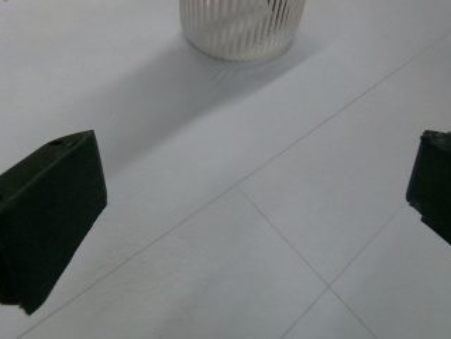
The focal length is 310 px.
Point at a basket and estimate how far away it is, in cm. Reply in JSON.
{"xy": [241, 27], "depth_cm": 26.1}
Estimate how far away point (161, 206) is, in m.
0.211
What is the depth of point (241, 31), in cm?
26.5
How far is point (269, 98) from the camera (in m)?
0.278
